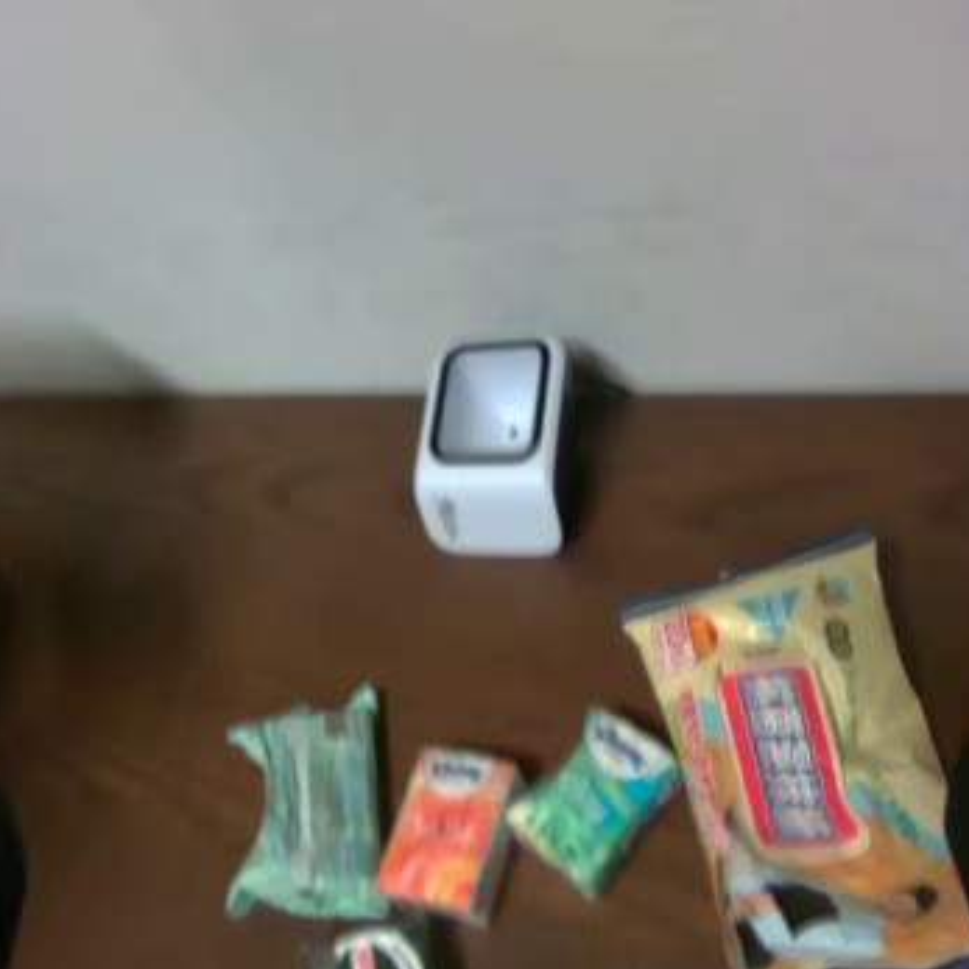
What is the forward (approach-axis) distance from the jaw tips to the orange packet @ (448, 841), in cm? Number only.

24.8

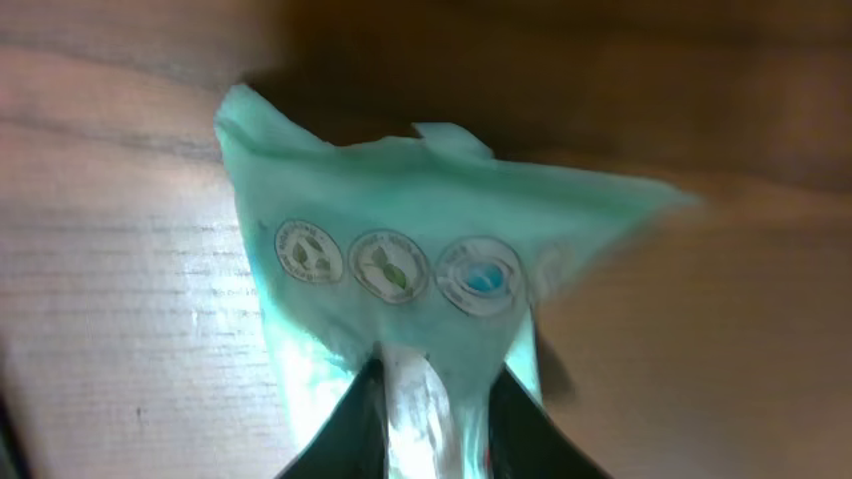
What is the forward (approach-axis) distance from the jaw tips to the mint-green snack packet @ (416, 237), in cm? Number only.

1.2

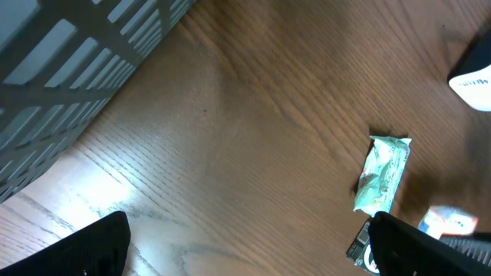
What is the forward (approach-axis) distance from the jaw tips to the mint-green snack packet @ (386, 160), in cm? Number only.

21.7

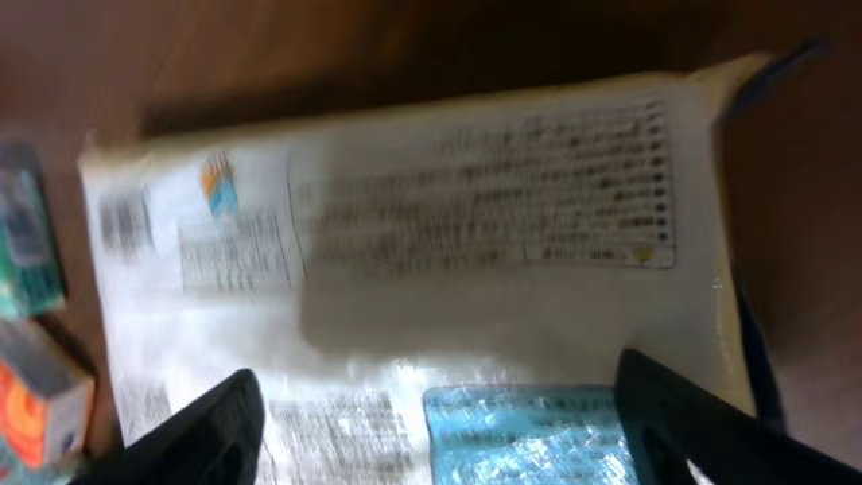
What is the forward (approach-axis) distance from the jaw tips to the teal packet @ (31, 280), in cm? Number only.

11.8

